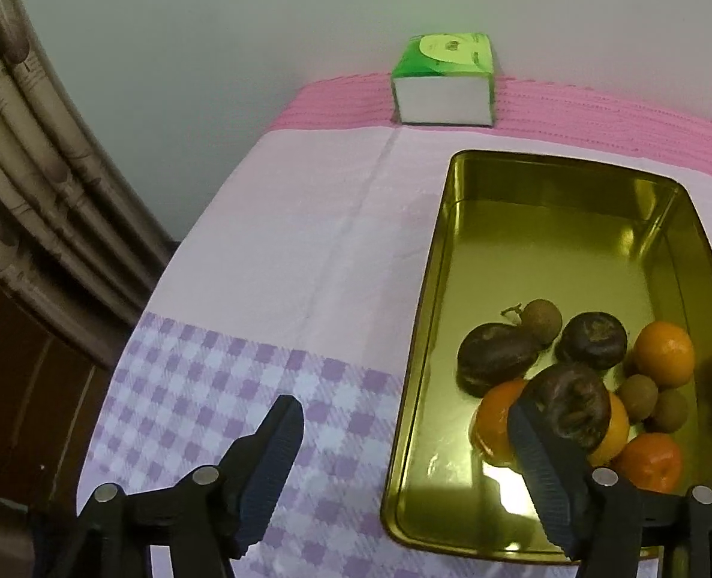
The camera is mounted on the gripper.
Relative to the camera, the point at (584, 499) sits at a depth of 5.9 cm.
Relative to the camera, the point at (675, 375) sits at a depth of 13.6 cm.
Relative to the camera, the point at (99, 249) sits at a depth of 82.1 cm.
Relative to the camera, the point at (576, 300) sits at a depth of 20.1 cm.
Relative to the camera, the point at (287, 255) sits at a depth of 27.8 cm.
